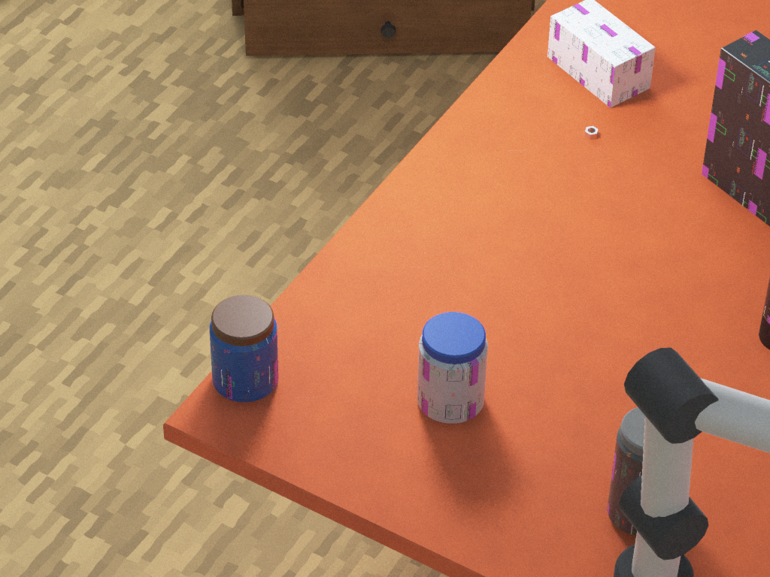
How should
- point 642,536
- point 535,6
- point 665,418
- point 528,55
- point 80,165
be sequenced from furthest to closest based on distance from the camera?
point 535,6 > point 80,165 > point 528,55 > point 642,536 > point 665,418

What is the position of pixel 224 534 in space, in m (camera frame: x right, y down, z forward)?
(-0.238, 0.364, 3.261)

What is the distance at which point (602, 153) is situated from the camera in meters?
2.946

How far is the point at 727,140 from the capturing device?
284.1cm

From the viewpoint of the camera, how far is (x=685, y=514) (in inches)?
90.45

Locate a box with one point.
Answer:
(601, 52)

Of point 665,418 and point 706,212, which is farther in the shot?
point 706,212

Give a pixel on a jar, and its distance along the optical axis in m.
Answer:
[244, 348], 2.551 m

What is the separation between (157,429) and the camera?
340.5cm

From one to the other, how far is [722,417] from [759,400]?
4.5 centimetres

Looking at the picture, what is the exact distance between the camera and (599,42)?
299.7 centimetres

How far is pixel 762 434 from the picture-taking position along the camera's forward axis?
2.181 metres

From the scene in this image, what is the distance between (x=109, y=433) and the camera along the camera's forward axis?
3.399 meters

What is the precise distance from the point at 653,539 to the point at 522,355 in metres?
0.430

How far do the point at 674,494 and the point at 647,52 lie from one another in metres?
0.892

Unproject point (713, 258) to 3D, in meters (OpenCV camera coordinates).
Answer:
(0.419, -0.038, 2.805)

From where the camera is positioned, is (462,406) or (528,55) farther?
(528,55)

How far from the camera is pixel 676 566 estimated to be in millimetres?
2376

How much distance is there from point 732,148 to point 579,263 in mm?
254
